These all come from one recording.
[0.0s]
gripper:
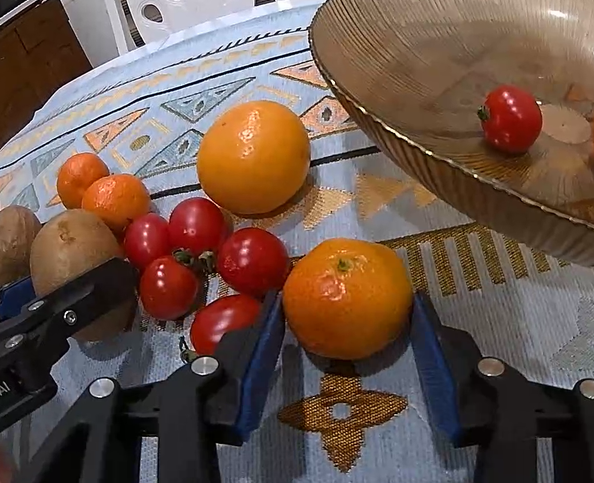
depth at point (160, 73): 32.0 cm.
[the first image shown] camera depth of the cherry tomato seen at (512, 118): 13.7 cm.
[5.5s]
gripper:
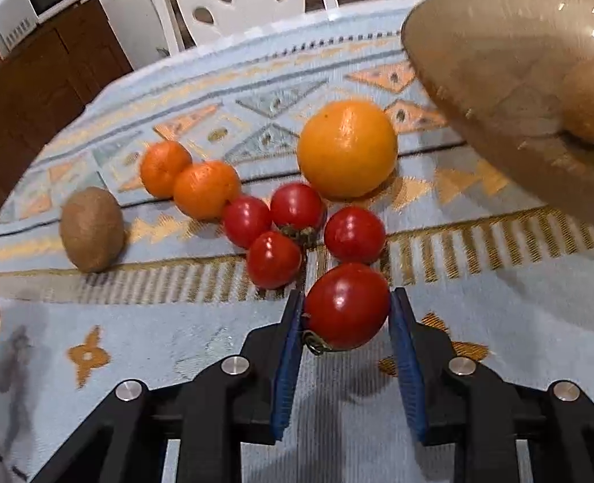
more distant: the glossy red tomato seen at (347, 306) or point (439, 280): Point (439, 280).
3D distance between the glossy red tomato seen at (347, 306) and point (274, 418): 4.8 cm.
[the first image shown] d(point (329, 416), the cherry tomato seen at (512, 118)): 15.2 cm.
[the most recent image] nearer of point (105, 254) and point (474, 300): Point (474, 300).
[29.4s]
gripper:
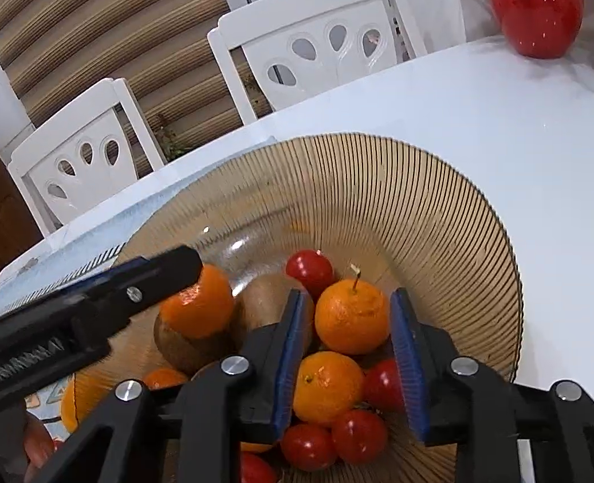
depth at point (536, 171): 26.4 cm.
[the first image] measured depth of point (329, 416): 11.6 cm.
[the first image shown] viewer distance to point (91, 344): 16.0 cm.
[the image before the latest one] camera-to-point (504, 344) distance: 12.6 cm.
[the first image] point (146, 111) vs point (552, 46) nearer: Point (552, 46).
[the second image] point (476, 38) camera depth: 21.0 cm.
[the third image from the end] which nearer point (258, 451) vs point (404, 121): Point (258, 451).
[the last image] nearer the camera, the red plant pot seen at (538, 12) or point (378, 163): Point (378, 163).
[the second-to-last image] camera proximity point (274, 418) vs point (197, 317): Point (274, 418).
